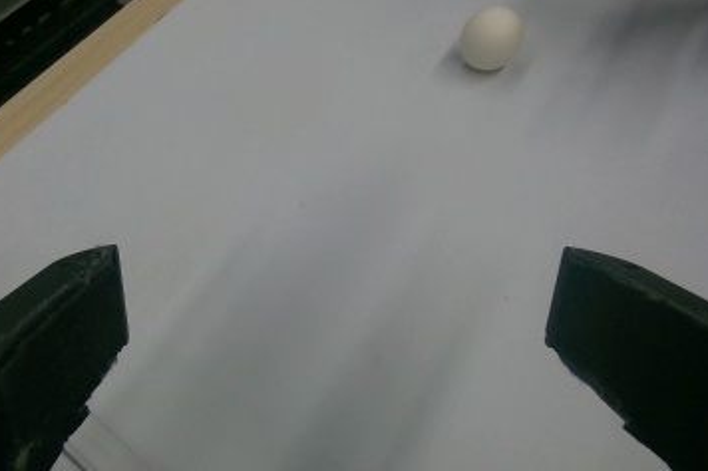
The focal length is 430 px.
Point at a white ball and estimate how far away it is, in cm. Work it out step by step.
Pixel: (492, 30)
Edges: (460, 38), (522, 38)
Apparent span = 522 - 460 = 62 px
Real span ≈ 3.9 cm
Distance from the camera = focal length * real span / apparent span = 430 * 3.9 / 62 = 27.0 cm
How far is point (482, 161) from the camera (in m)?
0.273
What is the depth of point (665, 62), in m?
0.288
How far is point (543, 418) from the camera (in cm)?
19.4
